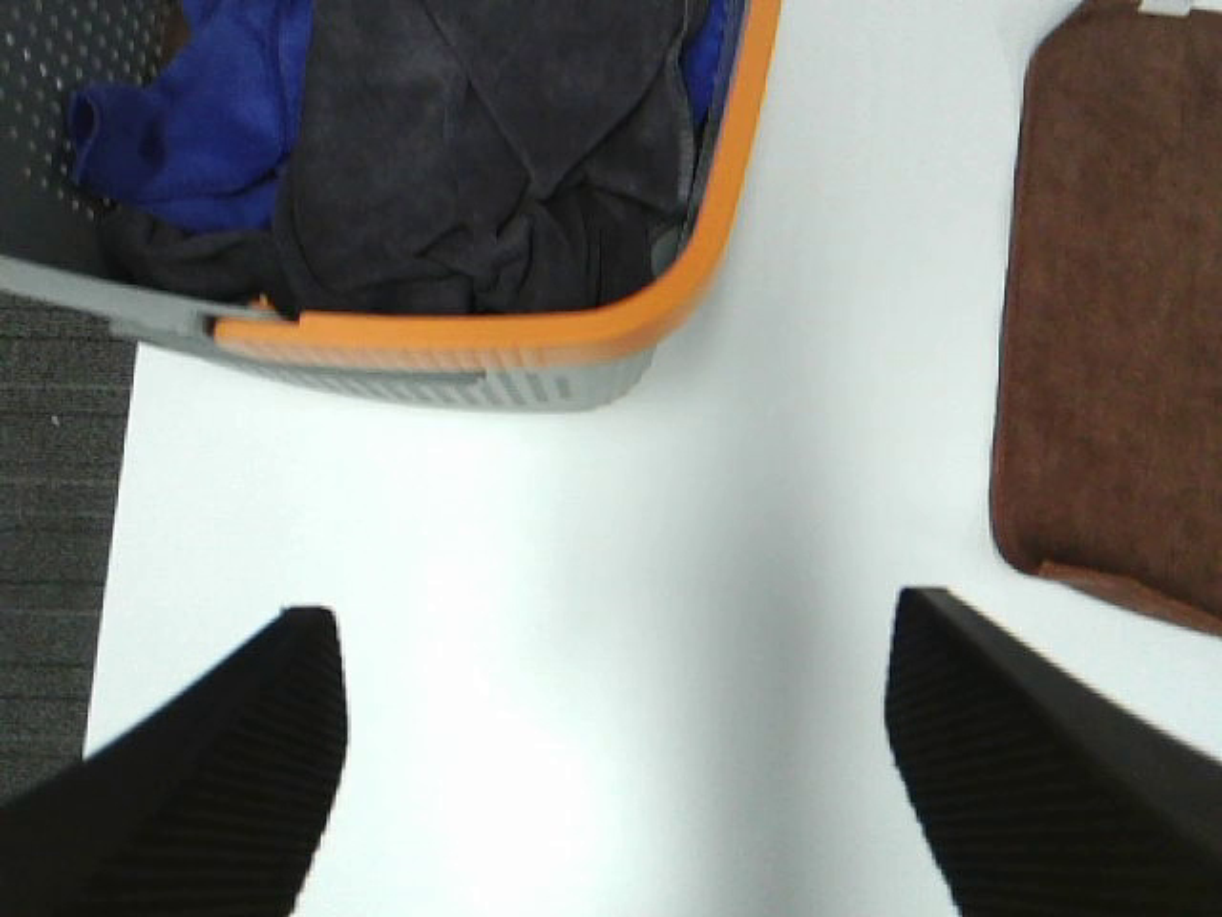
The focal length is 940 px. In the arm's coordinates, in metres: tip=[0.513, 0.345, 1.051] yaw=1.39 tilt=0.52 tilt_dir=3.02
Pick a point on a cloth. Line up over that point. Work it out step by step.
Cloth: at (188, 148)
Going straight down, the gripper lands at: (612, 592)
Gap right in the picture ~ -0.183 m
Gap up in the picture ~ 0.185 m
Picture right, in the arm's axes = (cos(yaw), sin(yaw)) = (cos(1.39), sin(1.39)) = (0.180, 0.984)
Picture up, in the arm's axes = (-sin(yaw), cos(yaw)) = (-0.984, 0.180)
Move = gap right * picture right + gap up * picture up = -0.183 * (0.180, 0.984) + 0.185 * (-0.984, 0.180) = (-0.215, -0.147) m
Goal = tip + move = (0.513, 0.345) + (-0.215, -0.147) = (0.298, 0.198) m
Length of the move = sqrt((-0.215)**2 + (-0.147)**2) = 0.260 m
Lined up to begin with (within 0.02 m)? 0.260 >= 0.02, so no
